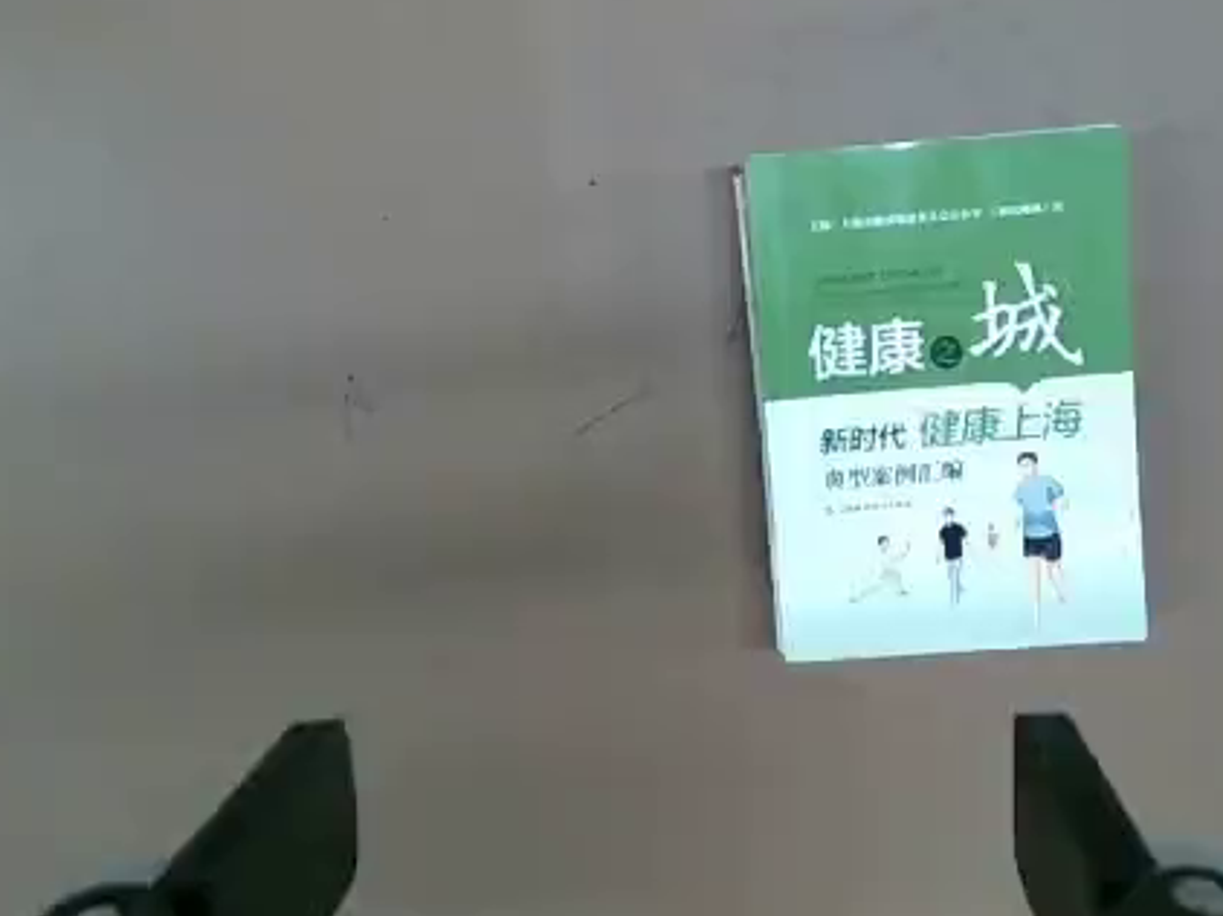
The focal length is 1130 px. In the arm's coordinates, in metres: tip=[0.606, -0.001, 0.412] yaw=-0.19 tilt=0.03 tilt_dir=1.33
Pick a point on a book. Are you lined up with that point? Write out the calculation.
Book: at (934, 282)
Where the gripper would land: (739, 369)
Gap right in the image ~ 0.089 m
Gap up in the image ~ 0.045 m
Image right, in the arm's axes = (cos(yaw), sin(yaw)) = (cos(-0.19), sin(-0.19)) = (0.982, -0.189)
Image up, in the arm's axes = (-sin(yaw), cos(yaw)) = (0.189, 0.982)
Move = gap right * image right + gap up * image up = 0.089 * (0.982, -0.189) + 0.045 * (0.189, 0.982) = (0.096, 0.027) m
Goal = tip + move = (0.606, -0.001) + (0.096, 0.027) = (0.702, 0.026) m
Length of the move = sqrt(0.096**2 + 0.027**2) = 0.100 m
Lined up (within 0.02 m)? 0.100 >= 0.02, so no
